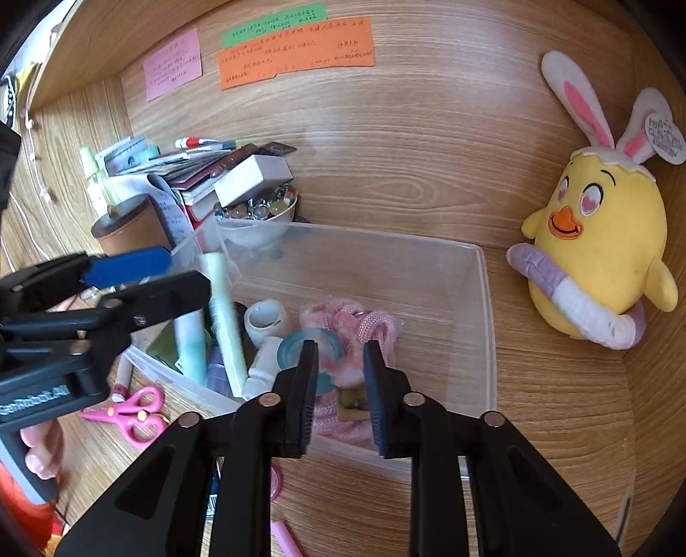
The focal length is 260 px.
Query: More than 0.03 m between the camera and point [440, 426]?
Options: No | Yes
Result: Yes
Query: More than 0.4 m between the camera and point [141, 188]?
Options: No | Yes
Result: No
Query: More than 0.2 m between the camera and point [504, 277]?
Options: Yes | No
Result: Yes
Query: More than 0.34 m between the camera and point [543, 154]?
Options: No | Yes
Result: No
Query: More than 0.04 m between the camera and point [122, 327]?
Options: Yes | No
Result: Yes
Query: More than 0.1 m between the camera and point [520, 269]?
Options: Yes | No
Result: Yes
